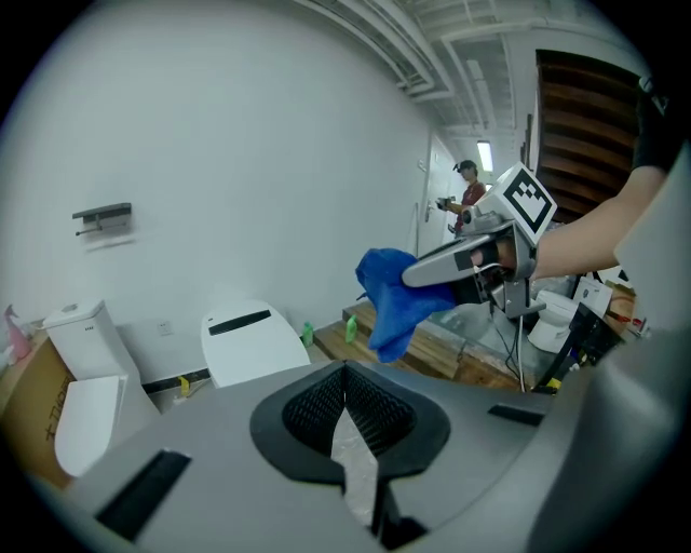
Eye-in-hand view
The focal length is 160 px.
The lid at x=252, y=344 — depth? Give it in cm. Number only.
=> 61.4
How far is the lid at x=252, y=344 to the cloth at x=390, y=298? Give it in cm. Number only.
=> 67.3
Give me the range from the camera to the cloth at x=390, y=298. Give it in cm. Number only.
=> 18.7
